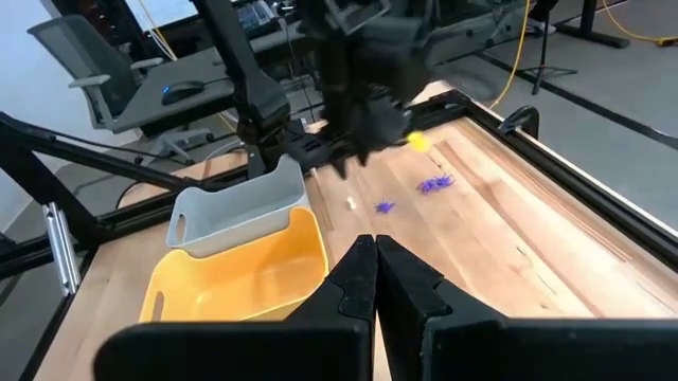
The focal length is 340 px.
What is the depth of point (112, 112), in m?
2.353
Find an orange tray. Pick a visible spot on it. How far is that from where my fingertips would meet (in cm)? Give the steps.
Where the fingertips would meet: pixel (378, 248), depth ≈ 10.9 cm
Orange tray: pixel (248, 284), depth ≈ 45.5 cm
Forward = object depth - fingertip depth = 45.5 - 10.9 = 34.6 cm
Right of the fingertips ≈ -14.0 cm
Down from the fingertips ≈ 10.7 cm
Total distance = sqrt(forward^2 + right^2 + down^2) = sqrt(34.6^2 + (-14.0)^2 + 10.7^2) = 38.8 cm
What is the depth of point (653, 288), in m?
0.330
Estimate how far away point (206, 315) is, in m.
0.431
